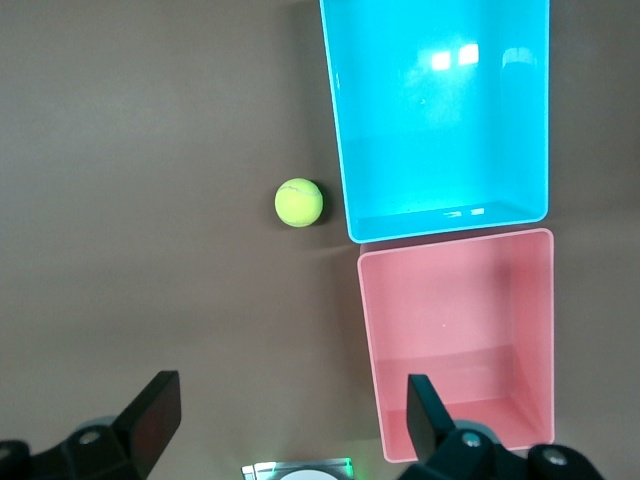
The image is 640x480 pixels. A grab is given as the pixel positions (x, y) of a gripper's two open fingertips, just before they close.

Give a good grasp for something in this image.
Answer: [[296, 229], [297, 171]]

